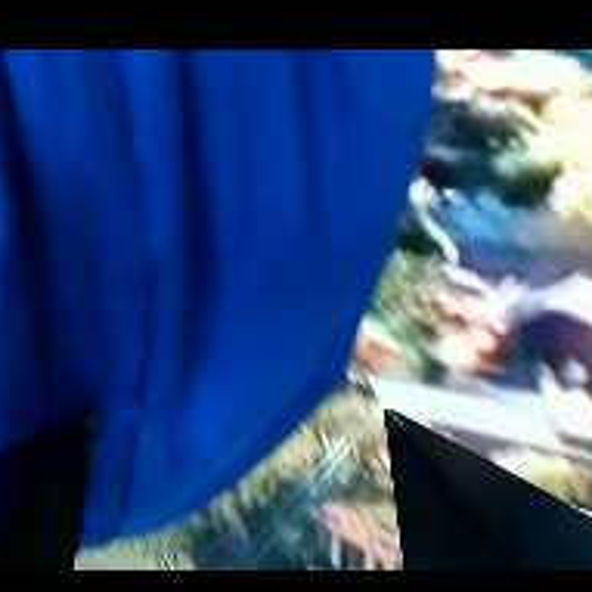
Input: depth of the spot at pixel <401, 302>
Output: ~174 millimetres
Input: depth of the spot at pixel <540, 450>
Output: ~168 millimetres
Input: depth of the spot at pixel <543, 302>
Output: ~161 millimetres
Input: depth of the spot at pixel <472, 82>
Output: ~158 millimetres
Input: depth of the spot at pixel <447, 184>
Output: ~163 millimetres
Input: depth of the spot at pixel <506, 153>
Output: ~157 millimetres
